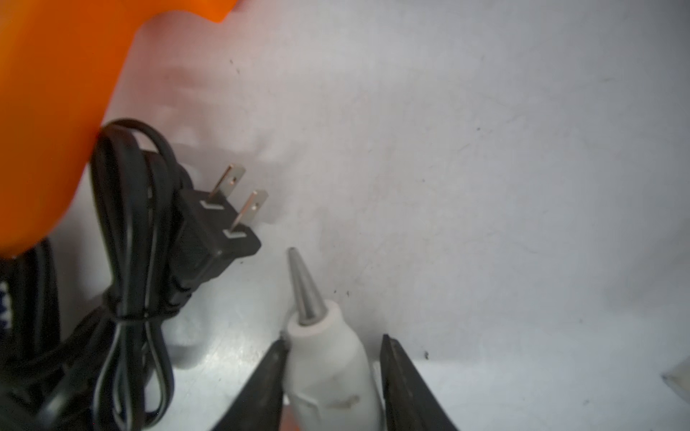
Of the two, the spot at pixel x=132, y=50 and the spot at pixel x=50, y=30, which one is farther back? Answer: The spot at pixel x=132, y=50.
Tell me the distance from the viewpoint to the spot at pixel x=534, y=55. Answer: 0.084 metres.
Range to the spot at pixel x=491, y=115? Answer: 0.086 metres.
Can you measure the spot at pixel x=534, y=55 to the spot at pixel x=491, y=115? Answer: 0.023 metres.
Give me the range from the camera to the spot at pixel x=521, y=168. Answer: 0.089 metres.
What's the depth to the spot at pixel x=507, y=166? Answer: 0.089 metres.
